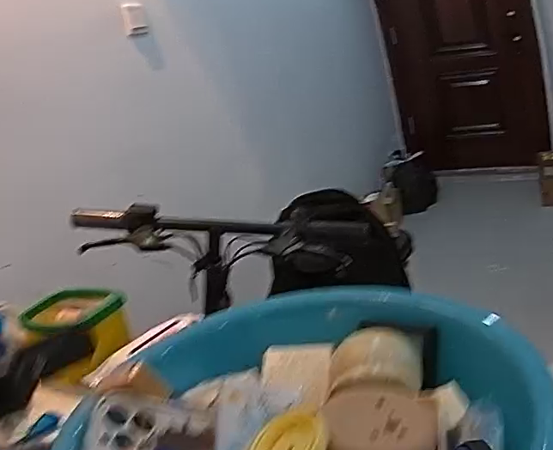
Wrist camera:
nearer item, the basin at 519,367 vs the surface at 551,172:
the basin at 519,367
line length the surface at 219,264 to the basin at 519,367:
0.59 metres
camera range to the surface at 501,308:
2.04 metres
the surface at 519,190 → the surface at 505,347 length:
3.40 metres
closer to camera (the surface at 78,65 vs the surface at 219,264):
the surface at 219,264
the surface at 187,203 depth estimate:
1.54 metres
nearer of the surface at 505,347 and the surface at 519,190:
the surface at 505,347
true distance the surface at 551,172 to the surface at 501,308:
1.46 metres
